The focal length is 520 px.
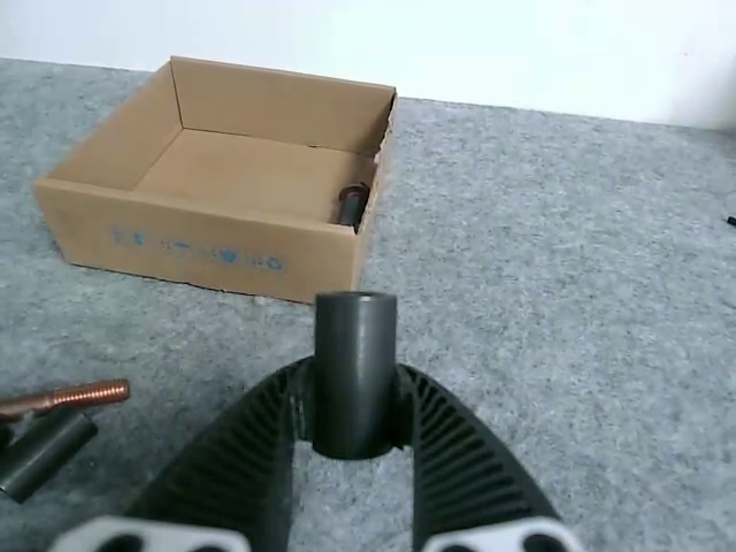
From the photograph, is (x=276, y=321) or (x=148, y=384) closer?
(x=148, y=384)

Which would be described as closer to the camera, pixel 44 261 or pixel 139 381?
pixel 139 381

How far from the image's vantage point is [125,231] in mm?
246

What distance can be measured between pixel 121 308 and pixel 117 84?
0.25 metres

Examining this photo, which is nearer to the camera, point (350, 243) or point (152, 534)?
point (152, 534)

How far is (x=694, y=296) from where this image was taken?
28.8 centimetres

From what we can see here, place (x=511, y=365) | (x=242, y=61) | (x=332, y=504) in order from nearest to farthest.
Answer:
(x=332, y=504) < (x=511, y=365) < (x=242, y=61)

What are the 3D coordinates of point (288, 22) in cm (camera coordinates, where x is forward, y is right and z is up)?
(40.4, -7.2, 19.7)

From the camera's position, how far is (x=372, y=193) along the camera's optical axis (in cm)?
25.4

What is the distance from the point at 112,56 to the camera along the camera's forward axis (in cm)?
43.2

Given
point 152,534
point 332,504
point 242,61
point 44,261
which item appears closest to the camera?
point 152,534

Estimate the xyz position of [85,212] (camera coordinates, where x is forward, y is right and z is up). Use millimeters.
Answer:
(240, -136, 30)

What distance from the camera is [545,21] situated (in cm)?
39.1

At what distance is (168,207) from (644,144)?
356 millimetres

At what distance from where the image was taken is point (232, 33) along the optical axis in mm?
413

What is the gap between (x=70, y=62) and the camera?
43.6 centimetres

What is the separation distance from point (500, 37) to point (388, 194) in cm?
17.1

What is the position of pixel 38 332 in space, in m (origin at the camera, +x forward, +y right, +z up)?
(0.238, -0.157, -0.026)

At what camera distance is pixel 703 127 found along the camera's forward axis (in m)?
0.44

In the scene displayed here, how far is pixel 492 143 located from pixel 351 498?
0.29 metres

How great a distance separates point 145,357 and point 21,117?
0.25m

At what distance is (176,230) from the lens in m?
0.24

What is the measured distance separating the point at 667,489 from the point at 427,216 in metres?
0.19
